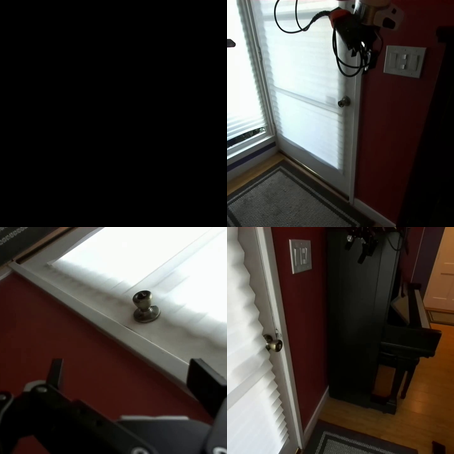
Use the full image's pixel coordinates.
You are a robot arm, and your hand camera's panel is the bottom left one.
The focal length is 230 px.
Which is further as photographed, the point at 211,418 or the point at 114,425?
the point at 211,418

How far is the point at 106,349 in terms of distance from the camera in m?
0.544

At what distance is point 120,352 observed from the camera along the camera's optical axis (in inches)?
20.78

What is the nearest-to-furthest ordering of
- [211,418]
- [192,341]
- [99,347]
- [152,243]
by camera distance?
1. [211,418]
2. [192,341]
3. [99,347]
4. [152,243]

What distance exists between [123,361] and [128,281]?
323 mm

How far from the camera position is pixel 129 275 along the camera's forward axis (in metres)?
0.754

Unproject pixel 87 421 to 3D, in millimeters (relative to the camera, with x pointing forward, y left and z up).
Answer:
(85, 10, -30)

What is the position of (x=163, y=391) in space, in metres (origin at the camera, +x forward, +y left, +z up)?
(0.435, -0.089, -0.093)

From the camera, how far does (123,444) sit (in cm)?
7.2

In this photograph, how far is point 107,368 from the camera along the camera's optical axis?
19.79 inches

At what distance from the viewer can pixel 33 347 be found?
0.622m

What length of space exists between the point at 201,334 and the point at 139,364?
0.143 m

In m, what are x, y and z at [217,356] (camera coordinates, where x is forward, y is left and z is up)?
(0.461, -0.192, -0.029)

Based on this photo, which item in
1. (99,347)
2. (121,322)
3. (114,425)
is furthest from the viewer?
(121,322)

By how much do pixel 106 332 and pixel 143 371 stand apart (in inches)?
5.79

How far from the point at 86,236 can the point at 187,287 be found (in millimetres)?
688

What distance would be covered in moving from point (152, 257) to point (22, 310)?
0.482 meters

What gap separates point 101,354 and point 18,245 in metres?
0.937

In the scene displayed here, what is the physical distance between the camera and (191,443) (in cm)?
8.6

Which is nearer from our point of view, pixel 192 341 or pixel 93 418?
pixel 93 418

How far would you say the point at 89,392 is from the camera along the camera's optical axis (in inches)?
18.58

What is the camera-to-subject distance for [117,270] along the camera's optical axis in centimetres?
79.9

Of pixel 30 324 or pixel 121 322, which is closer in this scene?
pixel 121 322
